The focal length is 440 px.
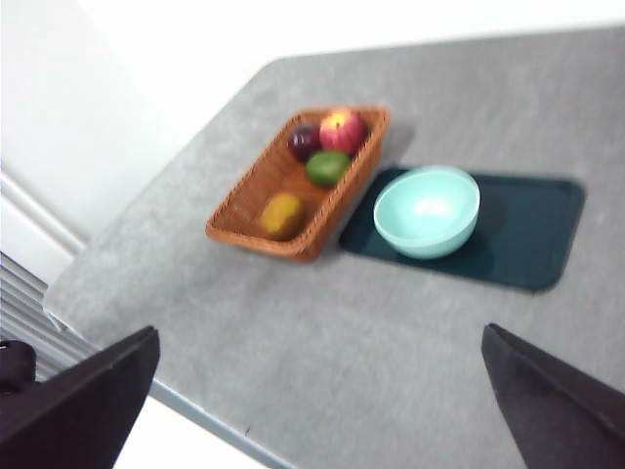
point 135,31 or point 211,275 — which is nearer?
point 211,275

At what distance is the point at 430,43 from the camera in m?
0.865

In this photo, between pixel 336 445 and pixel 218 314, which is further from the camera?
pixel 218 314

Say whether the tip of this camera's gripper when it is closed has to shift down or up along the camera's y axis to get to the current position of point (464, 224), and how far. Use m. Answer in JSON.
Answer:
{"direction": "up", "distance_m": 0.039}

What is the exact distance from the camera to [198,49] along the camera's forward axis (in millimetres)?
1217

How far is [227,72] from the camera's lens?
1.234m

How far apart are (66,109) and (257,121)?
78.2 cm

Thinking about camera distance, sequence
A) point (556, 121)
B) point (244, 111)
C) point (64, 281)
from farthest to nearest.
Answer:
point (244, 111), point (64, 281), point (556, 121)

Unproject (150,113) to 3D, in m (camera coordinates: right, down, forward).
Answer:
(-0.591, -0.417, 1.542)

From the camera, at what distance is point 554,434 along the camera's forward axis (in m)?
0.091

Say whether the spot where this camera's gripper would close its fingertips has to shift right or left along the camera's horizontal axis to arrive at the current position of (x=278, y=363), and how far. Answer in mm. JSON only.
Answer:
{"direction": "left", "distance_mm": 49}

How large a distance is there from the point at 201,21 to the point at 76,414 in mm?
1219

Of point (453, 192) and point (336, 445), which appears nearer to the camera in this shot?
point (336, 445)

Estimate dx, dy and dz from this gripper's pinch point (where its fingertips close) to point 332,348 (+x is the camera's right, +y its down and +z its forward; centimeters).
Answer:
(1.3, 10.0, 37.3)

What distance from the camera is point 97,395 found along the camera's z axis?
0.095 m

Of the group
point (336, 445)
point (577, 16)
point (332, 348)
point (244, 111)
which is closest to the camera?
point (336, 445)

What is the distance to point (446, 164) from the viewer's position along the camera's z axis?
62.3 centimetres

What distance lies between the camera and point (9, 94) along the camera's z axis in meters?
1.226

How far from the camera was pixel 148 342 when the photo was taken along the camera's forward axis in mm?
118

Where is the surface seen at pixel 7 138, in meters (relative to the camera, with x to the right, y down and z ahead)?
(-0.892, -0.271, 1.257)

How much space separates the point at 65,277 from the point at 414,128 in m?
0.666

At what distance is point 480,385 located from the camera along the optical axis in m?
0.411

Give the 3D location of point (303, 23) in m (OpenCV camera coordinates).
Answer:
(-0.039, -0.469, 0.990)

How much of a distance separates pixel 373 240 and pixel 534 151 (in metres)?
0.239

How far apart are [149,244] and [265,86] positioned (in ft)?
1.550

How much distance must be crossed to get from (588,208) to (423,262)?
188mm

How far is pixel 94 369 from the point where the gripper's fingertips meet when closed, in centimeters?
5.7
